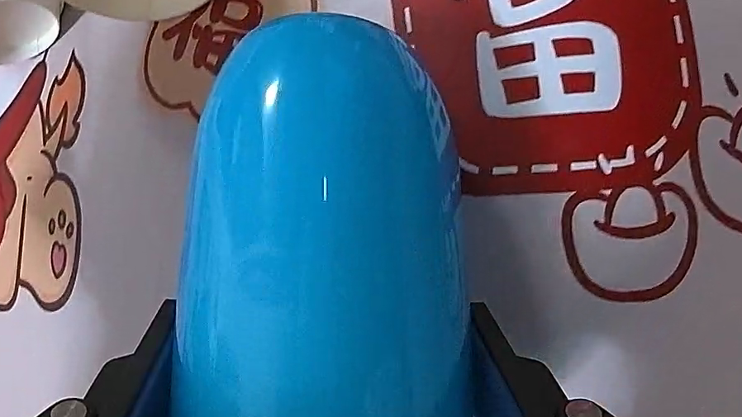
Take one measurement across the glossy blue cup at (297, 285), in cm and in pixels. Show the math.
Real span: about 5.4 cm
Endpoints: (179, 285), (463, 285)
Span in pixels = 463 - 179 = 284 px
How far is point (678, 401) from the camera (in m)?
0.106
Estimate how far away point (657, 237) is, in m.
0.115
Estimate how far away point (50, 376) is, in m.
0.211
